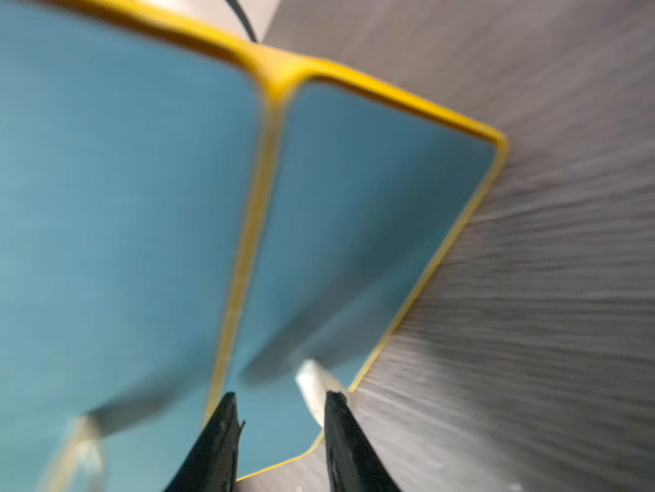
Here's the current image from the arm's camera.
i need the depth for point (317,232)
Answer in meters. 0.068m
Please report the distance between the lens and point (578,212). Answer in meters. 0.076m
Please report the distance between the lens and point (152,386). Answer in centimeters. 7.0cm
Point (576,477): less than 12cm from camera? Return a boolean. true
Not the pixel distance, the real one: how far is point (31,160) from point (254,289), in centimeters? 4.8cm
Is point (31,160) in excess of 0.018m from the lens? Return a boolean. true
